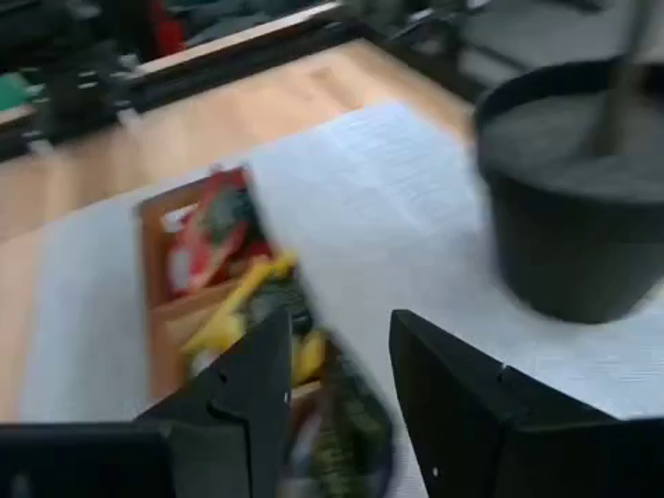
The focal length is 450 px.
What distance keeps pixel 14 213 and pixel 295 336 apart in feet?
1.242

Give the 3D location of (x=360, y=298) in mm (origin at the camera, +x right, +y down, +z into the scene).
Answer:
(17, 30, 277)

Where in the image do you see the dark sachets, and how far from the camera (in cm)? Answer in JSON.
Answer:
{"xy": [338, 423], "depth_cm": 14.7}

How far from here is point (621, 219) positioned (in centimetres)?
17.1

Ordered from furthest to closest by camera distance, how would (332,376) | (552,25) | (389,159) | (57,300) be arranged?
(552,25) → (389,159) → (57,300) → (332,376)

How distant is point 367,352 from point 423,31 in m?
0.398

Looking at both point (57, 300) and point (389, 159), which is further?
point (389, 159)

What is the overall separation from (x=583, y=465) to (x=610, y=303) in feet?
0.690

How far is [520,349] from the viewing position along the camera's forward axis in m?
0.236

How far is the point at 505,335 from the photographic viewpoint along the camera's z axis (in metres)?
0.243

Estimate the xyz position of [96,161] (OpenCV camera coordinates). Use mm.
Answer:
(-255, -95, 466)

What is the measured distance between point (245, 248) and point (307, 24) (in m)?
0.493

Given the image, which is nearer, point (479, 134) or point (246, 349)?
point (246, 349)

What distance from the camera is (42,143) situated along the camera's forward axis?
0.498m

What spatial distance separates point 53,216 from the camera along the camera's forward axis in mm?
401

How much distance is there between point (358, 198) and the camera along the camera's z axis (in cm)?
34.7

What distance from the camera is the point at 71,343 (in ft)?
0.936

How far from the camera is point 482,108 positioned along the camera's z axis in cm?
23.2
